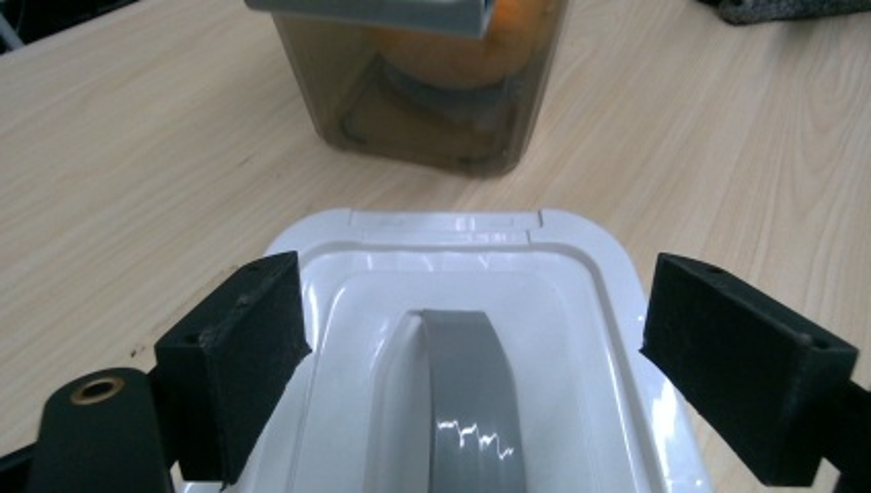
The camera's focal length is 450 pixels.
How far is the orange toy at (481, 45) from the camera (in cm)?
19.1
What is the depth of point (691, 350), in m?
0.086
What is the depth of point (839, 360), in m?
0.064
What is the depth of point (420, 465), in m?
0.148
